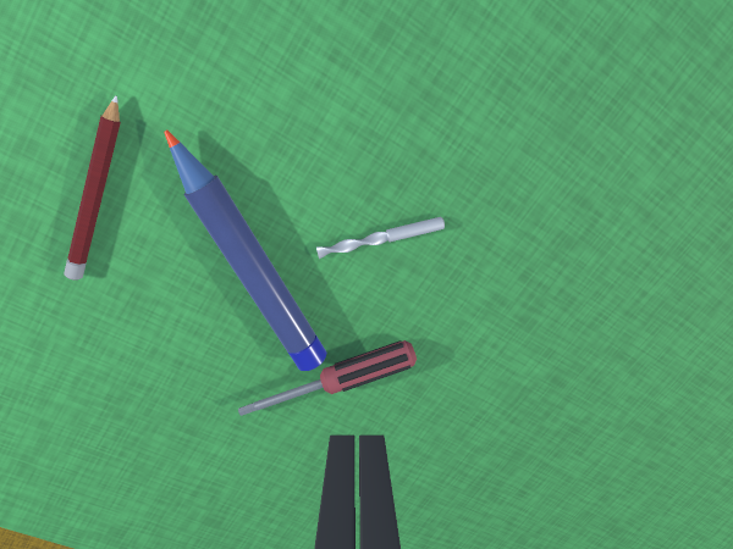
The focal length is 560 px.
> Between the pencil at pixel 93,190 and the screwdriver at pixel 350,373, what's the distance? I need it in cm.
Around 16.3 centimeters.
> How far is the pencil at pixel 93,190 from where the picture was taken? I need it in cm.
Around 26.3 centimeters.
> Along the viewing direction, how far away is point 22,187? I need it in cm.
Around 26.5 centimeters.
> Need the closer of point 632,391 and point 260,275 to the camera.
Point 260,275.
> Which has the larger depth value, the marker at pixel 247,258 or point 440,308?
Point 440,308.
